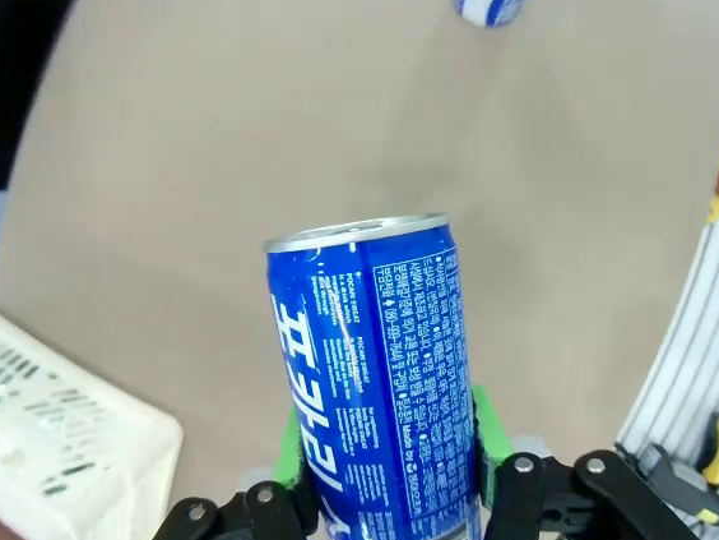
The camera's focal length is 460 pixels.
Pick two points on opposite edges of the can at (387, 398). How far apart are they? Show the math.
Actual size ≈ 4.4 cm
Edge pixels: (298, 412), (469, 386)
Size in the image = √((469 - 298)² + (412 - 386)²) = 173 px
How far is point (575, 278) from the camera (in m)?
0.321
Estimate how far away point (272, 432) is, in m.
0.354
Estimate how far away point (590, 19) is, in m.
0.292
